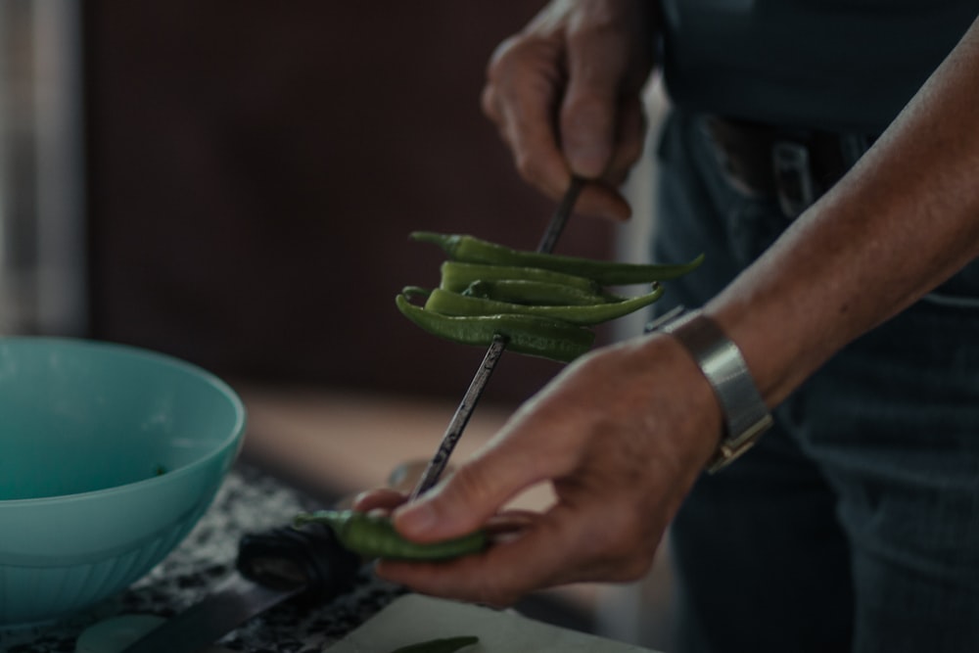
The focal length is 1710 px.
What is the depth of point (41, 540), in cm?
78.7
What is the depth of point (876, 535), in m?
0.969
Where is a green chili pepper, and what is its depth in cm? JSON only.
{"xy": [552, 260], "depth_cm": 93.8}
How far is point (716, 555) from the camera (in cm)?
110.7
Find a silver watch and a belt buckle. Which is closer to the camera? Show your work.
Silver watch: at (721, 379), depth ~ 73.3 cm
Belt buckle: at (793, 176), depth ~ 99.2 cm
Compare the depths: 73.3 < 99.2
Closer to the camera: silver watch
